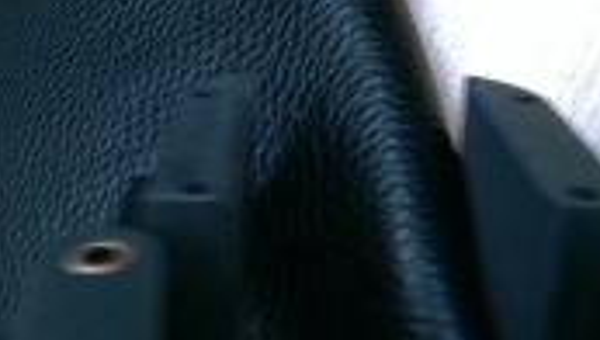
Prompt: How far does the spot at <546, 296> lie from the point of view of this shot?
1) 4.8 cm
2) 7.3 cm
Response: 2

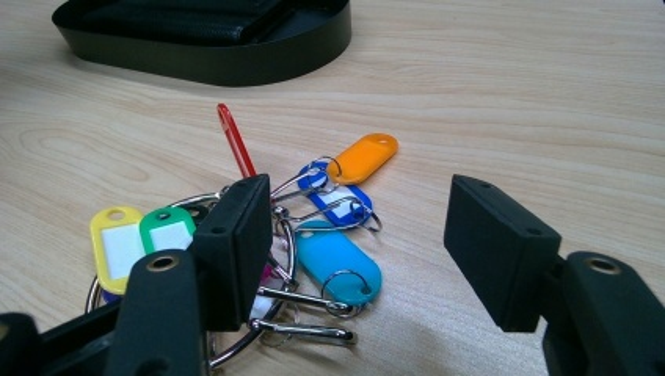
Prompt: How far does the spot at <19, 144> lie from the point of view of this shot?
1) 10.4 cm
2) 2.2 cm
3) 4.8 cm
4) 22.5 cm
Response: 4

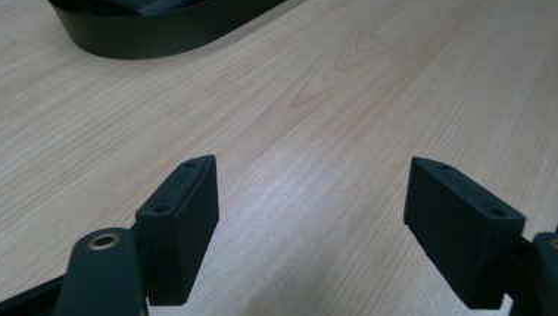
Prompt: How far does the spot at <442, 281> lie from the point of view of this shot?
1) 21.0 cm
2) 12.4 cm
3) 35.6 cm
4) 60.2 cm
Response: 2

